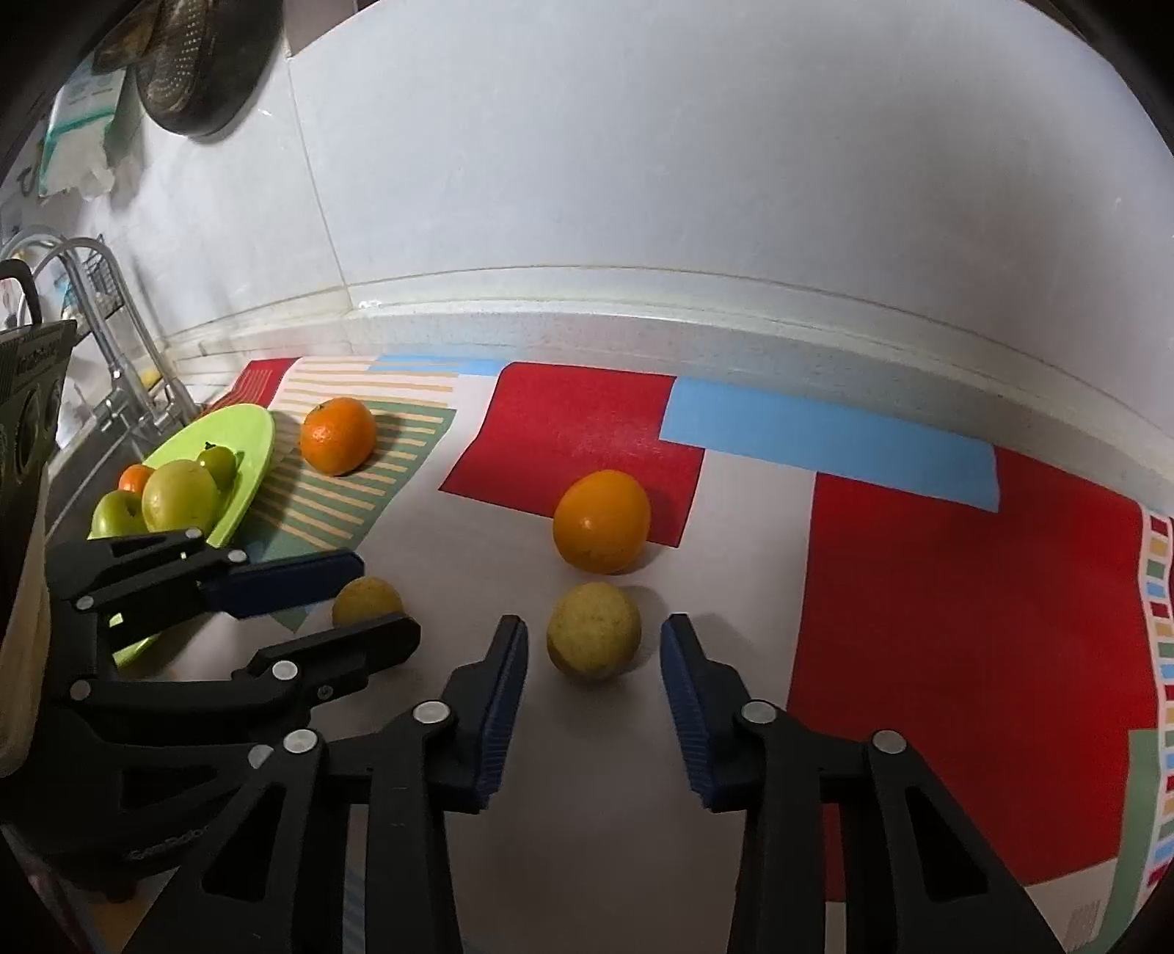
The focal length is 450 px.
Q: Is the orange at (605, 514) more than 19 mm wide from edge to edge? (Y/N)
A: Y
Q: With the green plate at (242, 428) as the reference, is the orange at (605, 514) to its left or right in the image?
A: right
Q: The green plate at (242, 428) stays put; to reach it, must the orange at (605, 514) move farther from the camera or closer to it?
A: farther
